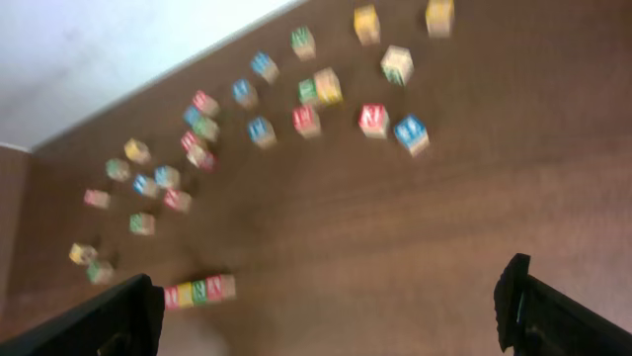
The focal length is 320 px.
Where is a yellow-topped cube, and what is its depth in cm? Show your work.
Location: (437, 19)
Edge pixels: (426, 18), (452, 18)
Size in pixels = 452 - 426 = 26 px
Actual size ≈ 3.5 cm
Distance = focal length · actual size / size in pixels = 320 · 3.5 / 26 = 43.1 cm
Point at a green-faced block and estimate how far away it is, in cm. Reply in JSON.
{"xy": [198, 285], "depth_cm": 49.8}
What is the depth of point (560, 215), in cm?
34.3
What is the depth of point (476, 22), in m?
0.440
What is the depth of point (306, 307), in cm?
44.2
